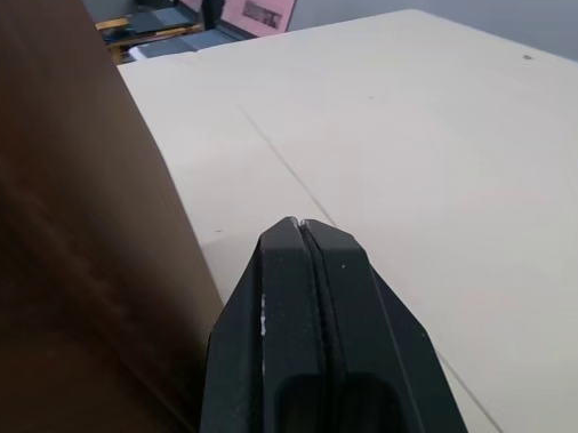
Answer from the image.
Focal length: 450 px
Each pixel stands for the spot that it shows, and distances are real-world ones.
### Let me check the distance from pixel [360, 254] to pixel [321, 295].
My estimate is 0.5 inches.

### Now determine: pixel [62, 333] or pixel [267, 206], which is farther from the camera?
Pixel [267, 206] is farther.

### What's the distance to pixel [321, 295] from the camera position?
Maybe 2.7 inches.

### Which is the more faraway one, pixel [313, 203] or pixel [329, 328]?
That would be pixel [313, 203].

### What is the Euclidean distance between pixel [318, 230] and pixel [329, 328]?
The distance is about 1.0 inches.

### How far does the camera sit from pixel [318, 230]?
Somewhere near 3.3 inches.

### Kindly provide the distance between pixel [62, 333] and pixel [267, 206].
Somewhere around 11.0 inches.

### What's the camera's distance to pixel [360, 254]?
3.0 inches from the camera.

